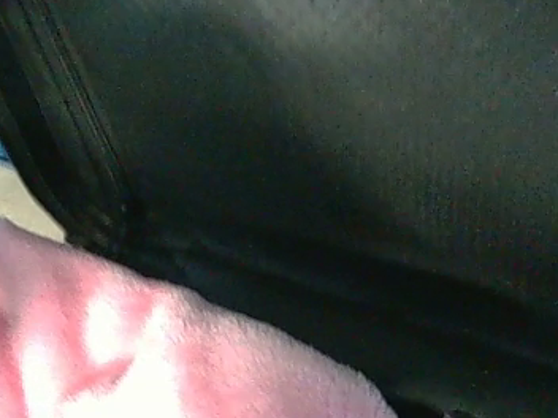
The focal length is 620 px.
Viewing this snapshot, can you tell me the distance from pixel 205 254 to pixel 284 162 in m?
0.079

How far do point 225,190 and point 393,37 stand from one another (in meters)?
0.110

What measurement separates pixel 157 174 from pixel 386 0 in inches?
5.71

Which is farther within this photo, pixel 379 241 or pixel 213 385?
pixel 379 241

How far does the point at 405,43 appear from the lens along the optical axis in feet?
0.620

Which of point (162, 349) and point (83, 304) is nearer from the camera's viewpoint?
point (162, 349)

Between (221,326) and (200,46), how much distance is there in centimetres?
10.6

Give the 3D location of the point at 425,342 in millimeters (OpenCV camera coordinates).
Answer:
(58, 54, 257)

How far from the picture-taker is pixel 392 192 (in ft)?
0.746

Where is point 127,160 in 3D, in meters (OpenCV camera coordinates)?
(-0.074, -0.023, 0.296)

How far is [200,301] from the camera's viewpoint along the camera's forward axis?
0.606 feet

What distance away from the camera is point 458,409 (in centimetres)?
24.5

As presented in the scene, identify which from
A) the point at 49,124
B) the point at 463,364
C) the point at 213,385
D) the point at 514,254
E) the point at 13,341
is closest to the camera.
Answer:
the point at 213,385

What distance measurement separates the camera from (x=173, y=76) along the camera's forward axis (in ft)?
0.792

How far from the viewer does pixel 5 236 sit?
194mm

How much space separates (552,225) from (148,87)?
0.512 feet

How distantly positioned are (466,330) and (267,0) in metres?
0.147

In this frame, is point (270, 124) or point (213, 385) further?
point (270, 124)

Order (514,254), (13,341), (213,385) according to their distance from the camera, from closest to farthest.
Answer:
(213,385)
(13,341)
(514,254)

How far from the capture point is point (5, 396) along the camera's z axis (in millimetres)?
177

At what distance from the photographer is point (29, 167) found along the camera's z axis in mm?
302

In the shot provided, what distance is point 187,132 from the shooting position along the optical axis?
0.849ft

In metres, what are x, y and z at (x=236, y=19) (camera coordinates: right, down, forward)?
(-0.015, -0.064, 0.211)
